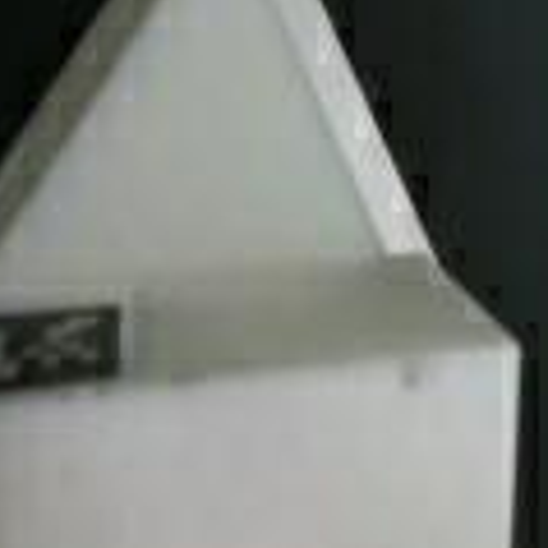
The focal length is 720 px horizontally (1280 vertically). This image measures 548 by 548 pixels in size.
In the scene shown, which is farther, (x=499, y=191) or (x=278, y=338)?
(x=499, y=191)

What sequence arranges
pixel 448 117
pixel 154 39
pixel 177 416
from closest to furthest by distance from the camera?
pixel 177 416 → pixel 154 39 → pixel 448 117

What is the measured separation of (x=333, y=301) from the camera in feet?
0.344

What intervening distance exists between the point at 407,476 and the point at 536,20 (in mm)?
201

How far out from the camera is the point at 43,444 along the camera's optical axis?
8.0cm

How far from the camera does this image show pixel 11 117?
0.234 metres

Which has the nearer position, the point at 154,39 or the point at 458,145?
the point at 154,39

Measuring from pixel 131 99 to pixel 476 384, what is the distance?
0.054 m

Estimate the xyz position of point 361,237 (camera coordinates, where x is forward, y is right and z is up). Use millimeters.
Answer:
(118, 14, 3)

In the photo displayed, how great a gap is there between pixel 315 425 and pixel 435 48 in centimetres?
18.6

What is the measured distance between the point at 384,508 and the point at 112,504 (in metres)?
0.033

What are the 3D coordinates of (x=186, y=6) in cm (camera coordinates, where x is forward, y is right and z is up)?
(10.8, -1.3, 2.2)

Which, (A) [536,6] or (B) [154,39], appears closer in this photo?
(B) [154,39]

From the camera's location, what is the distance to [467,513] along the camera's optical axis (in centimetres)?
9.3

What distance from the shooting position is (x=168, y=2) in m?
0.107

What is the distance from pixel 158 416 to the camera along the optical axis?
8.3 cm

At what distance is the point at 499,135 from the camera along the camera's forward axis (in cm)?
26.6

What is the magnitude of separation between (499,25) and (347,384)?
0.197 metres

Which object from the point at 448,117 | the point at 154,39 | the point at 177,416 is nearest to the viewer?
the point at 177,416

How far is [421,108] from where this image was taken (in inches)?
10.17

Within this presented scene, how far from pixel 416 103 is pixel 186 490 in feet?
0.622

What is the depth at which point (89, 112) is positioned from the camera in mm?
108

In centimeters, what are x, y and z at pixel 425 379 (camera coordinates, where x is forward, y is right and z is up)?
(8.9, 1.9, -0.7)
